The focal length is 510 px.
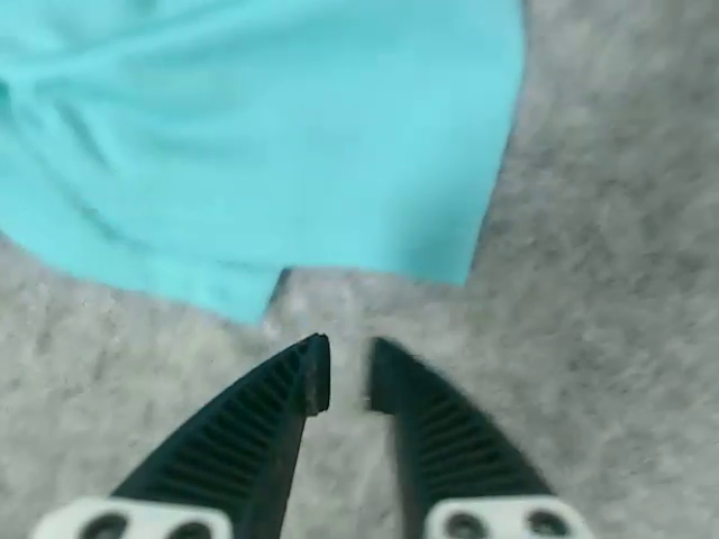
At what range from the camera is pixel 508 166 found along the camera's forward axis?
155mm

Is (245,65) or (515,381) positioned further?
(515,381)

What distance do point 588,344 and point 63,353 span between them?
177 millimetres

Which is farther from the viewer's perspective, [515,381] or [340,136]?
[515,381]

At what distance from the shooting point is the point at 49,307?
0.162 meters

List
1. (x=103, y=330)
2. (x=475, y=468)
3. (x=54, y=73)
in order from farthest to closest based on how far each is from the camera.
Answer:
(x=103, y=330), (x=54, y=73), (x=475, y=468)

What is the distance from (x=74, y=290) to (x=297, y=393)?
0.305 feet

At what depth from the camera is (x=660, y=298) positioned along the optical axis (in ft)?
0.565

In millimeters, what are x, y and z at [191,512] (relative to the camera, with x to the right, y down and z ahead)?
(-26, 35, 74)

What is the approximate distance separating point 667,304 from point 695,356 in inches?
0.97

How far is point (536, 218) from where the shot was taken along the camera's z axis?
161 mm

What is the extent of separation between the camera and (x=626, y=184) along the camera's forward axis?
0.159 meters

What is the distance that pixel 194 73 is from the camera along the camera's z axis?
14.3 centimetres

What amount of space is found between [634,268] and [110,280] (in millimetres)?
169

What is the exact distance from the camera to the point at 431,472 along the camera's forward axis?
0.087 m

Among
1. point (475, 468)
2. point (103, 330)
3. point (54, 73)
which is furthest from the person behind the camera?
point (103, 330)

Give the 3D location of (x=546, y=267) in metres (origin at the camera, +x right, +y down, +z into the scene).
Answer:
(0.059, -0.001, 0.166)

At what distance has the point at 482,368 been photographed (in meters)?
0.177

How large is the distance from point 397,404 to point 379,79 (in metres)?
0.091

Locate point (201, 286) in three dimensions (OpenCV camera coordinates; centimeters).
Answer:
(-5.3, 0.5, 16.2)

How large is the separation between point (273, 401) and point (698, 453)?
175 millimetres

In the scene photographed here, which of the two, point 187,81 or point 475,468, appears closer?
point 475,468

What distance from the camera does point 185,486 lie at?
8.2cm
